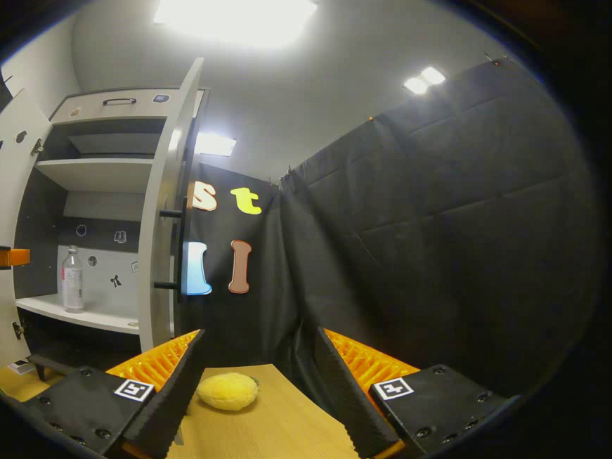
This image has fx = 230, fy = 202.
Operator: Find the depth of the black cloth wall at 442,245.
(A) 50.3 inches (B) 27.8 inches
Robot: (B)
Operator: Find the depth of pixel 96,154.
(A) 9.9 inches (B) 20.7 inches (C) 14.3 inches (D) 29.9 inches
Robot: (B)
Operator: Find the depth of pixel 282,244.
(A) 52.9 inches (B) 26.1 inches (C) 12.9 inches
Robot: (A)
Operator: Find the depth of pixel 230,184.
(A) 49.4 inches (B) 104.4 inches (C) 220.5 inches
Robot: (A)
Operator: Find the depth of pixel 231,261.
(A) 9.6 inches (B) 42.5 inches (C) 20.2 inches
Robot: (B)
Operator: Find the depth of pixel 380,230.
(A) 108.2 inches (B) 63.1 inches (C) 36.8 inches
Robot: (C)
